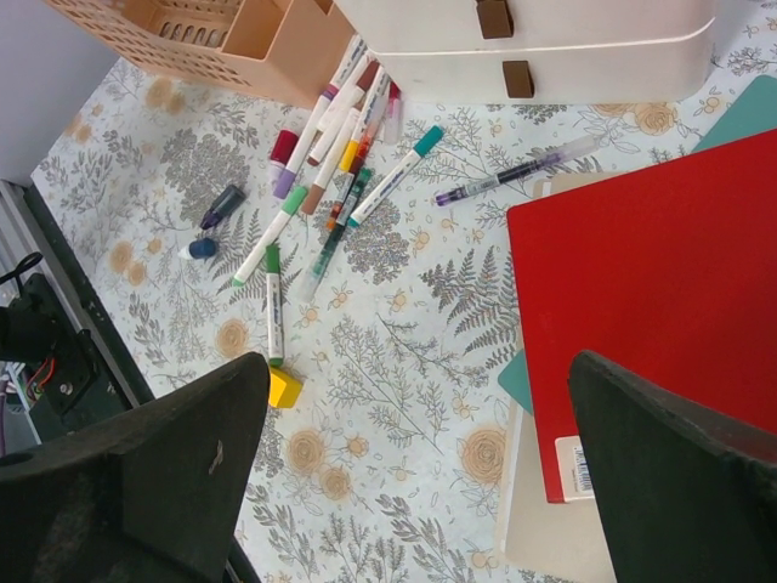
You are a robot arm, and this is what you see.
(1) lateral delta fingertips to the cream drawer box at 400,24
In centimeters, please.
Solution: left 1.6 cm
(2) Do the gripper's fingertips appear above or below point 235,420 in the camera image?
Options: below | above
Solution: above
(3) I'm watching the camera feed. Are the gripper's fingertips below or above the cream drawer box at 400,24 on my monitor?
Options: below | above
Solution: below
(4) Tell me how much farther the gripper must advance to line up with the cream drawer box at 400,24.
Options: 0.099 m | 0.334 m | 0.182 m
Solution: 0.334 m
